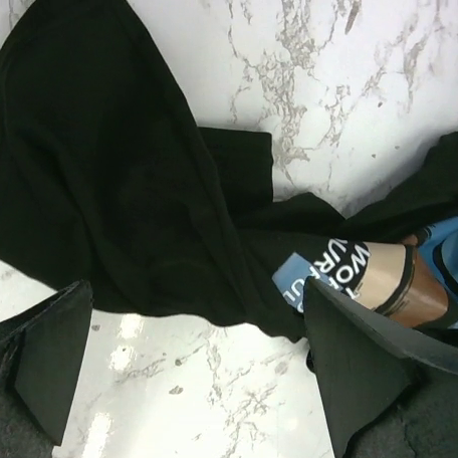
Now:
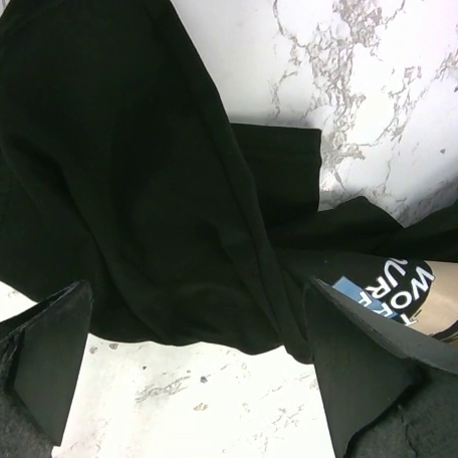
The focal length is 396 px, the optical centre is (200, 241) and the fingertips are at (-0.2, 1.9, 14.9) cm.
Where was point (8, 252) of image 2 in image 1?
[8, 231]
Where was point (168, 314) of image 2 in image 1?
[146, 287]
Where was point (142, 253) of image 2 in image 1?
[124, 232]
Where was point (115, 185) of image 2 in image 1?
[101, 173]
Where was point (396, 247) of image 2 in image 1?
[339, 232]
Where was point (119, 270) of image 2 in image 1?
[104, 247]
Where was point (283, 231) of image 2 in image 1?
[243, 215]
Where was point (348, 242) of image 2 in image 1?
[298, 228]
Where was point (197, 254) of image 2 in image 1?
[172, 233]
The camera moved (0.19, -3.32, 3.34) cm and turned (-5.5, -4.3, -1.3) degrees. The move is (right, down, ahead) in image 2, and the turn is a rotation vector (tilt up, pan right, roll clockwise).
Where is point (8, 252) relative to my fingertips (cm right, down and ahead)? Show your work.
In image 1: (8, 231)
Lens distortion: small
Corrected for the turn = (8, 231) rotated by (5.5, 4.3, 1.3) degrees = (43, 190)
Shift in y = 190 - 252 = -62 px
Pixels from centre = 190 - 241 = -51 px
Depth = (focal length · move down - pixels from centre · move ahead) / shift = (396 · (-3.32) - (-51) · 3.34) / (-62) = (-1314.72 - (-170.34)) / (-62) = -1144.38 / (-62) = 18.5 cm
Right of the camera = (x - centre x) · depth / focal length = (8 - 200) · 18.5 / 396 = -9.0 cm
Down from the camera = (y - centre y) · depth / focal length = (252 - 241) · 18.5 / 396 = 0.5 cm
Offset = (right, down, depth) - fingertips = (-9.0, 0.5, 18.5) - (-0.2, 1.9, 14.9) = (-8.8, -1.4, 3.6) cm
Between the fingers? no
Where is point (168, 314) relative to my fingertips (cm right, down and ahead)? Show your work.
In image 1: (146, 287)
Lens distortion: small
Corrected for the turn = (146, 287) rotated by (5.5, 4.3, 1.3) degrees = (176, 248)
Shift in y = 248 - 314 = -66 px
Pixels from centre = 248 - 241 = 7 px
Depth = (focal length · move down - pixels from centre · move ahead) / shift = (396 · (-3.32) - 7 · 3.34) / (-66) = (-1314.72 - 23.38) / (-66) = -1338.1 / (-66) = 20.3 cm
Right of the camera = (x - centre x) · depth / focal length = (168 - 200) · 20.3 / 396 = -1.6 cm
Down from the camera = (y - centre y) · depth / focal length = (314 - 241) · 20.3 / 396 = 3.7 cm
Offset = (right, down, depth) - fingertips = (-1.6, 3.7, 20.3) - (-0.2, 1.9, 14.9) = (-1.4, 1.8, 5.4) cm
Between the fingers? no
